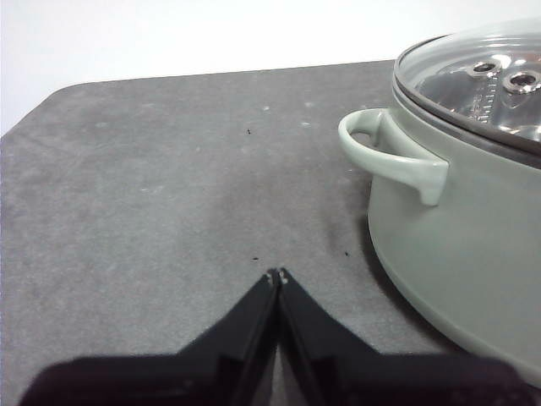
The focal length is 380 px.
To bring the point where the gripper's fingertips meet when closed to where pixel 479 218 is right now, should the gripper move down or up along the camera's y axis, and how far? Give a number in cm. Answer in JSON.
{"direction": "up", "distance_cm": 2.0}

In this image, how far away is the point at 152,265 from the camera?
0.31m

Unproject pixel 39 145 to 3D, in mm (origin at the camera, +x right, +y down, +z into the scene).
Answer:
(-314, -77, 510)

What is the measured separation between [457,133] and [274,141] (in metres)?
0.32

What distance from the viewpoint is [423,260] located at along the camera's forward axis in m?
0.21

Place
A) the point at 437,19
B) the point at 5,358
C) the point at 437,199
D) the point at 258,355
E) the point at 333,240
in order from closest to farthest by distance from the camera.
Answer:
the point at 258,355 < the point at 437,199 < the point at 5,358 < the point at 333,240 < the point at 437,19

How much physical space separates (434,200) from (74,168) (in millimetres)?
409

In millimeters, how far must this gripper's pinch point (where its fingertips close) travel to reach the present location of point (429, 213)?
104

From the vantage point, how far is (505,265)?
0.17 meters

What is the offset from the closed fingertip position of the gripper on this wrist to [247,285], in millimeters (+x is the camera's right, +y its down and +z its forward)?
(-22, 34, 153)

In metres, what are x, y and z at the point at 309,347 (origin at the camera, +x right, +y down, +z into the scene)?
(0.007, 0.030, 0.081)

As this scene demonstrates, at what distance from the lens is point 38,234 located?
0.35 m

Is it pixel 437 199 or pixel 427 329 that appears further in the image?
pixel 427 329

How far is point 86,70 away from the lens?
0.72 m

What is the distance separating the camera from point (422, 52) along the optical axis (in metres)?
0.27

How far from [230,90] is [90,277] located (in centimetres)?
43.0

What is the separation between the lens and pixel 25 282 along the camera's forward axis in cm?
30.0

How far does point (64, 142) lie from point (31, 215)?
16.9cm

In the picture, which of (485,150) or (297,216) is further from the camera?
(297,216)

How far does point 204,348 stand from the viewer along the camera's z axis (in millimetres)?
81

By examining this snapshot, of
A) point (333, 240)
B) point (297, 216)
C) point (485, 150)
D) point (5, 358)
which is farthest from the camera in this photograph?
point (297, 216)

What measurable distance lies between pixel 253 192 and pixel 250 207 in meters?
0.03

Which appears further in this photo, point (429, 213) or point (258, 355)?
point (429, 213)

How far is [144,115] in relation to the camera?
577 mm

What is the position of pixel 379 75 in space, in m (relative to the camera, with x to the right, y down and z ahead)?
(0.178, -0.221, 0.665)

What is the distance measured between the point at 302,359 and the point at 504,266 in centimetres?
13.4

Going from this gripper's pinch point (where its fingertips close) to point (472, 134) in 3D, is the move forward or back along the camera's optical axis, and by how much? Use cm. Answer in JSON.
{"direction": "forward", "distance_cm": 3.5}
